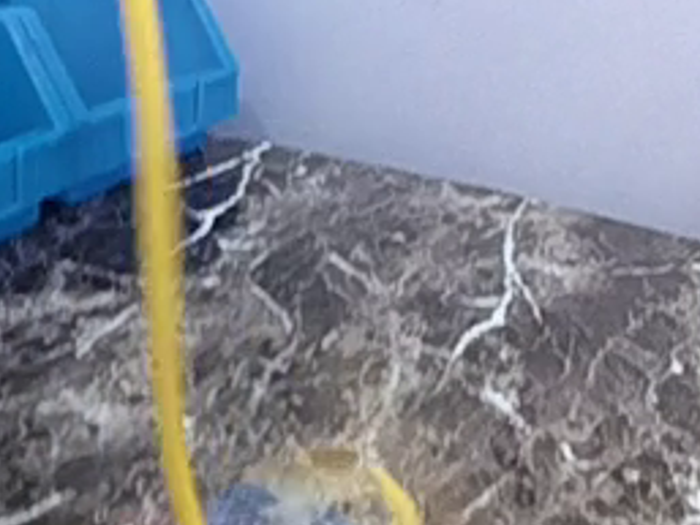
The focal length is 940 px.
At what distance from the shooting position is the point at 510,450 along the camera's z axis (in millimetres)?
335

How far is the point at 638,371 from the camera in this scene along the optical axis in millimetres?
392

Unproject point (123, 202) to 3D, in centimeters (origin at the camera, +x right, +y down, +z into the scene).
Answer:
(-12.6, -3.5, 51.5)

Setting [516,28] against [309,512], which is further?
[516,28]

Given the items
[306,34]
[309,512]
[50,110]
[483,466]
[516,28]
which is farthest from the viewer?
[306,34]

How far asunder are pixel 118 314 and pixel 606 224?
291 mm

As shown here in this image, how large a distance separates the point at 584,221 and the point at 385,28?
20.0 centimetres

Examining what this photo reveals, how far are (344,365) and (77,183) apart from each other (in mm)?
194

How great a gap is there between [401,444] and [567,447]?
0.06 metres

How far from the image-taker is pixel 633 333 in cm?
42.3

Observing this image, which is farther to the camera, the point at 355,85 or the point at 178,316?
the point at 355,85

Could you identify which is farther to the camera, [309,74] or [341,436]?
[309,74]

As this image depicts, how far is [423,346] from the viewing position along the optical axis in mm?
395

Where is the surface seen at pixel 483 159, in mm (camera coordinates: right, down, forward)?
(93, -72, 645)

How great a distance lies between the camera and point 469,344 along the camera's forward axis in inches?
15.77

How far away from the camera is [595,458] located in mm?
334

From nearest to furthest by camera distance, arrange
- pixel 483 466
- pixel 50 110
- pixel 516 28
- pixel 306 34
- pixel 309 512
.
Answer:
1. pixel 309 512
2. pixel 483 466
3. pixel 50 110
4. pixel 516 28
5. pixel 306 34

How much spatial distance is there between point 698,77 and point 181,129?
328mm

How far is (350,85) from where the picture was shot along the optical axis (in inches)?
25.98

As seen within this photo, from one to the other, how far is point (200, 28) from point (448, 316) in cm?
26.6

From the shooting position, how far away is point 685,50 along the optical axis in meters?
0.56

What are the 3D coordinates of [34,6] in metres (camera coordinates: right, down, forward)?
(-0.218, -0.188, 0.629)

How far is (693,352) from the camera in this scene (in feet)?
1.35
